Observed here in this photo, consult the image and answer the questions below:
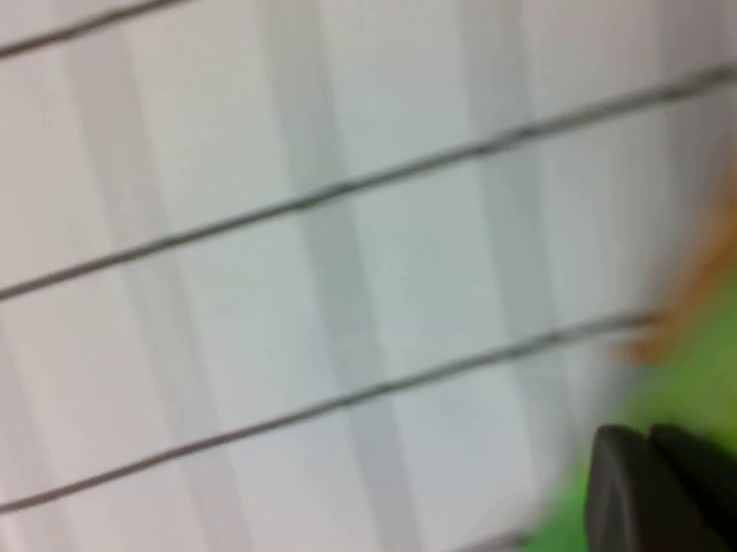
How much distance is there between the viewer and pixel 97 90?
155 mm

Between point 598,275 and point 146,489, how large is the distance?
0.397 feet

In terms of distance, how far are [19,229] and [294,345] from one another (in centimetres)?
6.7

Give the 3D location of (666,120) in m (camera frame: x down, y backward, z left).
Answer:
(-0.039, -0.159, -0.068)

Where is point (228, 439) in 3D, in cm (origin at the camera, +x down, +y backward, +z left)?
(3.6, -17.0, 3.4)

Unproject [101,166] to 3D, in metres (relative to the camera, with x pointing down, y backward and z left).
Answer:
(-0.028, -0.158, 0.059)

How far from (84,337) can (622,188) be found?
130 millimetres

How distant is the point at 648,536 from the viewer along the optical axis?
0.270ft

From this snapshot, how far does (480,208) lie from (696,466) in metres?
0.08

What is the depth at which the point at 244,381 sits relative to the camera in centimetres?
17.0

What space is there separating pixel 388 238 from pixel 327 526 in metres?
0.07

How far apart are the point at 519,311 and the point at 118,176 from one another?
9.8cm

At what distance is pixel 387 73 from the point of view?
0.16 m

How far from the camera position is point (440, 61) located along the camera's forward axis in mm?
156

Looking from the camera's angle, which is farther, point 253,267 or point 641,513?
point 253,267

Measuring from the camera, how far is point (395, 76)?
15.7cm

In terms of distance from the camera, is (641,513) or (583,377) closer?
(641,513)

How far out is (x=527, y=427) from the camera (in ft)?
0.57

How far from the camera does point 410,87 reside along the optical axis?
0.16 meters

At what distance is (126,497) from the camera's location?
173 millimetres
